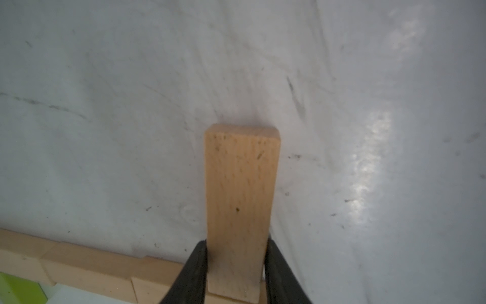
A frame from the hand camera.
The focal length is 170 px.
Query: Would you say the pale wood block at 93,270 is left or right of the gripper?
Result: left
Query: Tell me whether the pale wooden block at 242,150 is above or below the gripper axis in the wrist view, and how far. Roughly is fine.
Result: up: 6 centimetres
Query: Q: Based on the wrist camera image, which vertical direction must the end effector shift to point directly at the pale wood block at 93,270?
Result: down
